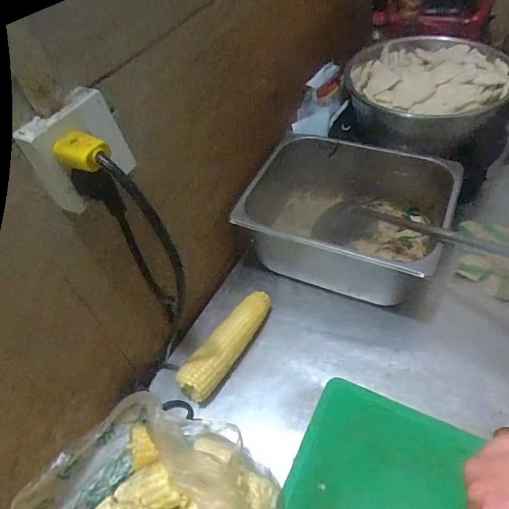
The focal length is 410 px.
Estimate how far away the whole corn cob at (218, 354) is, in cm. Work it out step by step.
Edge pixels: (268, 294), (185, 394)
Real size ≈ 20.6 cm
Apparent size = sqrt((268 - 185)^2 + (394 - 294)^2) = 130 px
Depth = focal length * real size / apparent size = 410 * 20.6 / 130 = 65.0 cm
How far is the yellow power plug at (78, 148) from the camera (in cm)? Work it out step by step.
Edge pixels: (53, 145), (110, 157)
Real size ≈ 5.4 cm
Apparent size = sqrt((110 - 53)^2 + (157 - 145)^2) = 58 px
Depth = focal length * real size / apparent size = 410 * 5.4 / 58 = 38.2 cm
